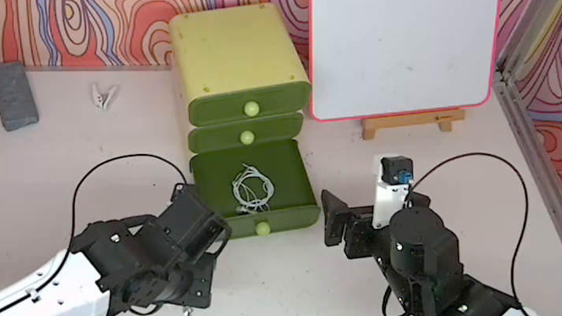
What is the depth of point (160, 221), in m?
0.605
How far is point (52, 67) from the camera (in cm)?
126.1
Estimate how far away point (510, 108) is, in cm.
118.3
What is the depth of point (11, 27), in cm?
118.3
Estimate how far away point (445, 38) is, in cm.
103.1
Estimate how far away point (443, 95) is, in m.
1.086
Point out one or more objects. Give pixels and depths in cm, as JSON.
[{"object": "top green drawer", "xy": [262, 101], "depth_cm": 90.6}, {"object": "middle green drawer", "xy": [226, 137], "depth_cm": 96.2}, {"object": "yellow green drawer cabinet", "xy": [246, 52], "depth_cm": 94.3}, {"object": "wooden easel stand", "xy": [444, 119], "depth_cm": 107.8}, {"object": "grey sponge block", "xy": [16, 107], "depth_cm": 113.3}, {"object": "pink framed whiteboard", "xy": [398, 38], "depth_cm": 103.1}]
